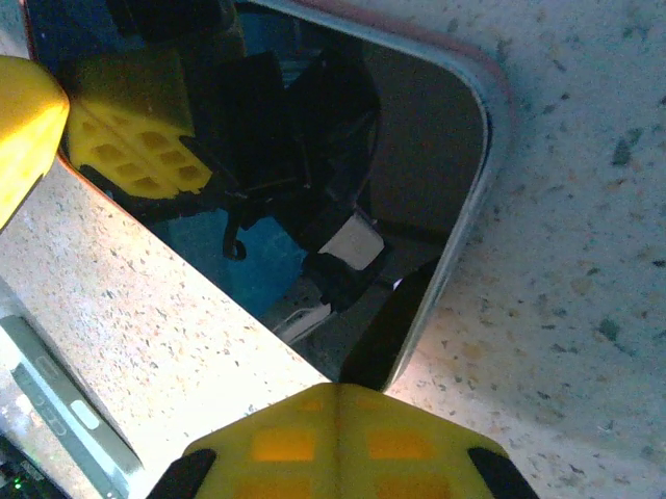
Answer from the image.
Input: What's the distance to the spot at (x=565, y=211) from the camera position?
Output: 71 mm or so.
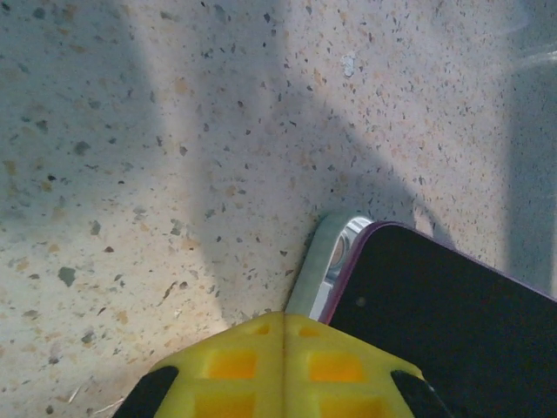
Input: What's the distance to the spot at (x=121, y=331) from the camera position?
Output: 84 mm or so.
